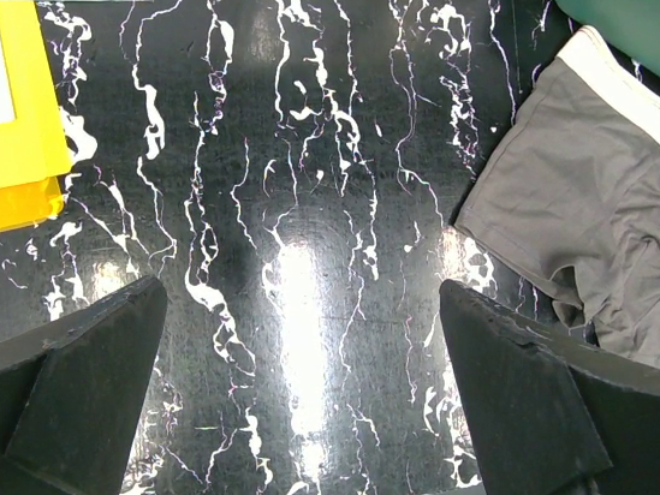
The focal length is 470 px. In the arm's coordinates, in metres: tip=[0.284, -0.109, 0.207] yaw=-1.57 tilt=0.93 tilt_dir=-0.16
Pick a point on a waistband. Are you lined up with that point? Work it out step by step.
Waistband: at (588, 57)
Where the gripper would land if it went straight down: (246, 263)
Error right in the picture ~ 0.288 m
Error up in the picture ~ 0.181 m
Picture right, in the arm's axes = (cos(yaw), sin(yaw)) = (cos(-1.57), sin(-1.57)) = (0.001, -1.000)
Picture up, in the arm's axes = (-sin(yaw), cos(yaw)) = (1.000, 0.001)
Move = error right * picture right + error up * picture up = 0.288 * (0.001, -1.000) + 0.181 * (1.000, 0.001) = (0.181, -0.288) m
Target = tip + move = (0.284, -0.109) + (0.181, -0.288) = (0.465, -0.397) m
Length of the move = sqrt(0.181**2 + (-0.288)**2) = 0.340 m
Lined up (within 0.02 m)? 0.340 >= 0.02, so no
